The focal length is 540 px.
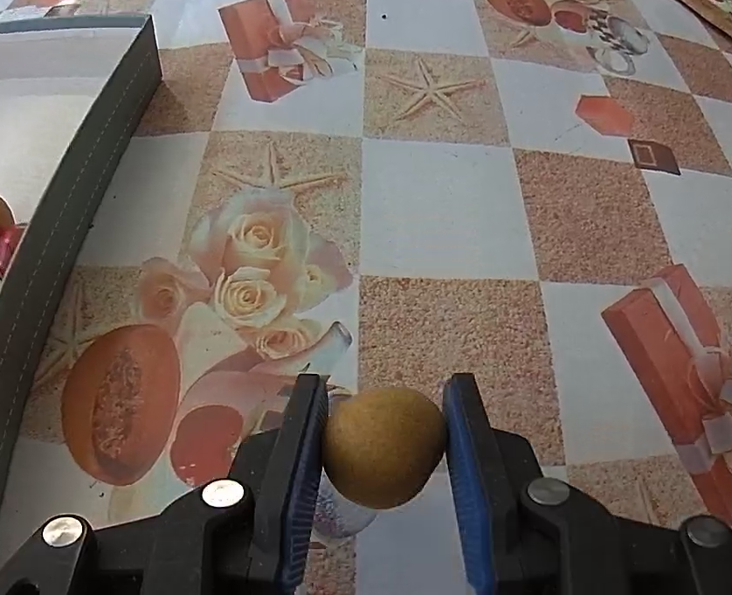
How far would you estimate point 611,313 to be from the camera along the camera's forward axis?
0.179m

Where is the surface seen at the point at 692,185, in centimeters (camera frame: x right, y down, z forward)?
(15.3, -5.0, 21.5)

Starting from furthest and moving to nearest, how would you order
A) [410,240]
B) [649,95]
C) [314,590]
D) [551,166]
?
[649,95]
[551,166]
[410,240]
[314,590]

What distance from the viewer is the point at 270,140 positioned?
207 millimetres

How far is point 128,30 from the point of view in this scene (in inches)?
7.98

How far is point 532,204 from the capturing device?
0.658 ft

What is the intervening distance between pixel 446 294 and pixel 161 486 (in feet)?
0.358

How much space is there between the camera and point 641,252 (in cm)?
19.4

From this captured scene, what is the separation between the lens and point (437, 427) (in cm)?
10.8

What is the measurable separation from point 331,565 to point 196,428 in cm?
5.5

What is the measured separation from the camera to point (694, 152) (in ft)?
0.743

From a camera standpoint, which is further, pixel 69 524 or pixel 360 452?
pixel 360 452

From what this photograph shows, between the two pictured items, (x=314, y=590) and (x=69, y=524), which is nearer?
(x=69, y=524)

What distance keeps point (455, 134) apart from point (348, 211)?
62 millimetres

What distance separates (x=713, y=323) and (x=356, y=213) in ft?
0.479

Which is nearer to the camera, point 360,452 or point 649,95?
point 360,452

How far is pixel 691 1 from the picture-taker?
30.7 cm

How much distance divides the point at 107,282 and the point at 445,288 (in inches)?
4.61

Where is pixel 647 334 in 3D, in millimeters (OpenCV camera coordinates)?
(101, 15, 175)

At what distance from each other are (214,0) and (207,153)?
12.7 cm

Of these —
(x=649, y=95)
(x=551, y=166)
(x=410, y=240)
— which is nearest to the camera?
(x=410, y=240)

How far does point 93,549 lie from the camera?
0.069m

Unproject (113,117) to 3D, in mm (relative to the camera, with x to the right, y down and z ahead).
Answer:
(-100, -68, 185)
